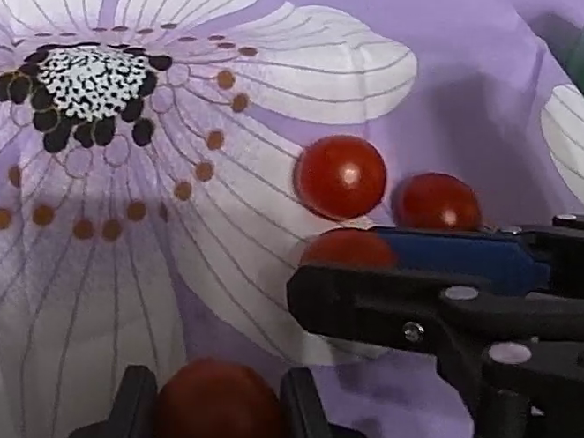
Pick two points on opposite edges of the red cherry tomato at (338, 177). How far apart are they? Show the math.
Physical span: about 3.0 cm
Opposite edges: (294, 177), (385, 177)
Apparent span = 385 - 294 = 91 px
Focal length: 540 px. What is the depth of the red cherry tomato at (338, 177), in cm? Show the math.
Distance = focal length * physical span / apparent span = 540 * 3.0 / 91 = 17.8 cm
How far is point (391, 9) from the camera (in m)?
0.240
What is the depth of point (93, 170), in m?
0.148
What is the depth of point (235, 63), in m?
0.163
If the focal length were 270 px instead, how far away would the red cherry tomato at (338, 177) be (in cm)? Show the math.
Distance = focal length * physical span / apparent span = 270 * 3.0 / 91 = 8.9 cm
